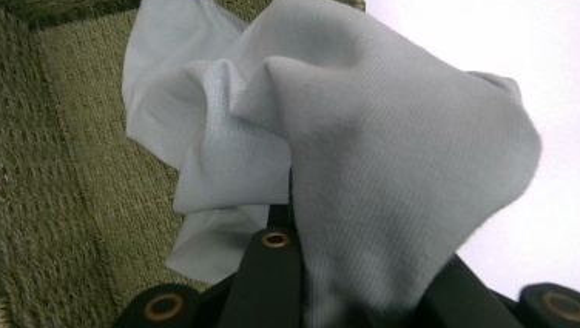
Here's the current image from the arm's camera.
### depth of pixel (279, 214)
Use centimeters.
9.4 centimeters

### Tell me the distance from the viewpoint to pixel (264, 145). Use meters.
0.111 meters

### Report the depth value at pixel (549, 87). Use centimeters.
31.8 centimeters

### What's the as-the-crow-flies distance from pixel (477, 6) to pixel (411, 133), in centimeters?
31.7 centimeters

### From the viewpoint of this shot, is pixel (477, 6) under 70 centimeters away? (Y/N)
Y

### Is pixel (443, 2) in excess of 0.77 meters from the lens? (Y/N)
N

